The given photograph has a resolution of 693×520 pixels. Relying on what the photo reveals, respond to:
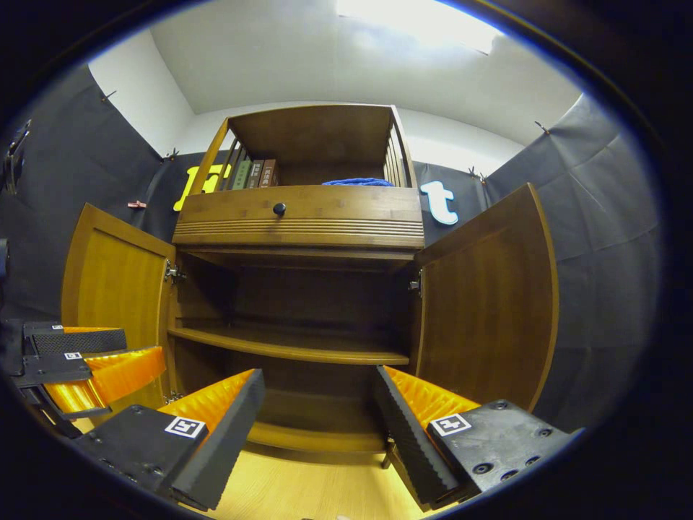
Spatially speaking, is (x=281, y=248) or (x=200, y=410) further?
(x=281, y=248)

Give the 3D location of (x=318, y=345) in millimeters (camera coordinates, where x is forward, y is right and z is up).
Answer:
(503, -61, -227)

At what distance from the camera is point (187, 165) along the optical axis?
3.137ft

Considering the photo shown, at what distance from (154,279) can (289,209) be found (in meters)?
0.337

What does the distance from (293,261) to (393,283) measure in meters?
0.307

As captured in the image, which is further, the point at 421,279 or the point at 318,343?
the point at 318,343

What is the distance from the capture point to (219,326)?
23.33 inches

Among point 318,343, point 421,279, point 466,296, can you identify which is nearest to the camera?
point 466,296

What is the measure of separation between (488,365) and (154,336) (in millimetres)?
585

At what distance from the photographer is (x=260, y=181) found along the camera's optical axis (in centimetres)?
72.9

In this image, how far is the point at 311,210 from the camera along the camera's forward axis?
44.8 cm

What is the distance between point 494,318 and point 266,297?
25.77 inches

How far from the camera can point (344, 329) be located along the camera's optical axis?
2.247 feet

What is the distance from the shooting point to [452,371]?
25.7 cm

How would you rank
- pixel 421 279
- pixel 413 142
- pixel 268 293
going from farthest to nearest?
pixel 413 142
pixel 268 293
pixel 421 279

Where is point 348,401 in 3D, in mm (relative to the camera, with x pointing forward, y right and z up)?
(690, 25, -574)

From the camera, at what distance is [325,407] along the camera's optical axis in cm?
63.4

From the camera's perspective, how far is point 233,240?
1.399 feet

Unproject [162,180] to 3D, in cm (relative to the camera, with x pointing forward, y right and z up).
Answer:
(91.6, -100.5, 52.2)

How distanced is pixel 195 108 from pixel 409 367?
2816 mm

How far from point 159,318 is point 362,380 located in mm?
673

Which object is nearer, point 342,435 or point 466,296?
point 466,296

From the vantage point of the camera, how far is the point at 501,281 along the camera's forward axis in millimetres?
207
